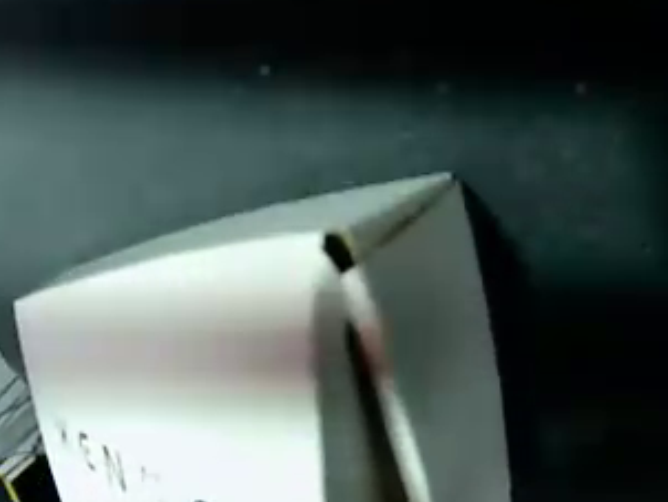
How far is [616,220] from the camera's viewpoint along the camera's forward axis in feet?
0.236

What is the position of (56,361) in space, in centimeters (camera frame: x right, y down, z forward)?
(-10.5, 3.6, 14.9)

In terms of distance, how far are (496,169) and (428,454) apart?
2.10 inches

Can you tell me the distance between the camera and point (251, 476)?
7.8 centimetres

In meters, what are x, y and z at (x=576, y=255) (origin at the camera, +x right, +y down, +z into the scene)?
(0.046, -0.002, 0.080)

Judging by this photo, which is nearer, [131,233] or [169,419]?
[169,419]

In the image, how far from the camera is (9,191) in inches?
8.55

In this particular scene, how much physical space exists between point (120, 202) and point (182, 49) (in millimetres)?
72

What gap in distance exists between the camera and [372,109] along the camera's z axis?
91 mm

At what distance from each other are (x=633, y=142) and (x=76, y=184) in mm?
185

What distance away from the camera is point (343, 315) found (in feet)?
0.227

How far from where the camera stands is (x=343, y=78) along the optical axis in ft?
0.298

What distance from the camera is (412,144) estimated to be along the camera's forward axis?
0.090 metres

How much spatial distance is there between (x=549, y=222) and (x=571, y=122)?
2.0 centimetres

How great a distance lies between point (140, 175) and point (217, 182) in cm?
3.6

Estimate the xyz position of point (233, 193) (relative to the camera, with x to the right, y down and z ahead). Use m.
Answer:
(-0.027, -0.016, 0.124)

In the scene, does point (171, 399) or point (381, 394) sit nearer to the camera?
point (381, 394)

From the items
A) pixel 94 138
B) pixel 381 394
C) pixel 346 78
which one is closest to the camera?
pixel 381 394

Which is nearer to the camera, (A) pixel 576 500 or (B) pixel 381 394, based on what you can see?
(B) pixel 381 394

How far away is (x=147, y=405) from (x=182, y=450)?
16 millimetres

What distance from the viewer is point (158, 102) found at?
0.399 ft

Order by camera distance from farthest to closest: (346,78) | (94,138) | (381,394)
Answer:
(94,138)
(346,78)
(381,394)

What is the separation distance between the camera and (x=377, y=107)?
0.090 metres
